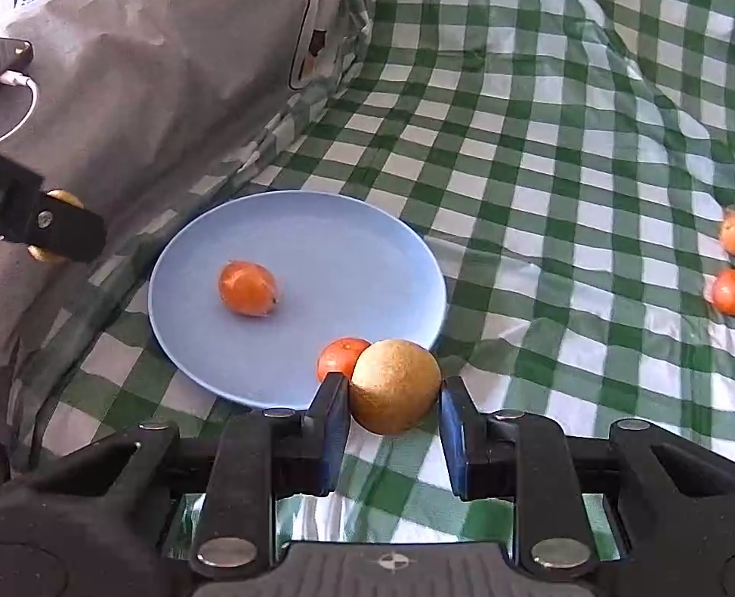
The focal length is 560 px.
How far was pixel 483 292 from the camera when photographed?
410 millimetres

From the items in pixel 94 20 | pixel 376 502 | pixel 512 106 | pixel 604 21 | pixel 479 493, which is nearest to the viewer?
pixel 479 493

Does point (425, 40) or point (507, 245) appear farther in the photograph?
point (425, 40)

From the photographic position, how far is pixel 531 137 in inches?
21.86

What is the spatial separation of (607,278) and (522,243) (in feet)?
0.25

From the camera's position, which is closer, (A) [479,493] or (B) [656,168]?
(A) [479,493]

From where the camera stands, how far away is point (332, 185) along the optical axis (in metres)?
0.49

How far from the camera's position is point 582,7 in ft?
1.72

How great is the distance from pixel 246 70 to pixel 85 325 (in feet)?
0.95

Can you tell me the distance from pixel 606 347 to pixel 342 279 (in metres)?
0.19

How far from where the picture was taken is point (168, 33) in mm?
402

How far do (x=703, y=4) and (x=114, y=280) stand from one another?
2.187 ft

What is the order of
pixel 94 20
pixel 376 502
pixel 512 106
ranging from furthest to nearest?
pixel 512 106
pixel 94 20
pixel 376 502

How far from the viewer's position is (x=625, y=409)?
338 mm

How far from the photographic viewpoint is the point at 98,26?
1.191ft

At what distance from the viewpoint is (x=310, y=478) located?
94 millimetres

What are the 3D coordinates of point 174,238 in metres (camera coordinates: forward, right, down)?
(0.386, -0.138, -0.041)

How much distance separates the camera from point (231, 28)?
0.46 m

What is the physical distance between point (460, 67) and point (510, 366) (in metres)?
0.40

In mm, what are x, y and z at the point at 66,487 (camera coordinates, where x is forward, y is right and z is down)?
(74, -46, 29)

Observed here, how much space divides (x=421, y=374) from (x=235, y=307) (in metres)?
0.25

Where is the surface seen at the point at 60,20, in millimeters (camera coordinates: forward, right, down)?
(352, -242, -208)

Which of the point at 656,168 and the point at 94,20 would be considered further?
the point at 656,168
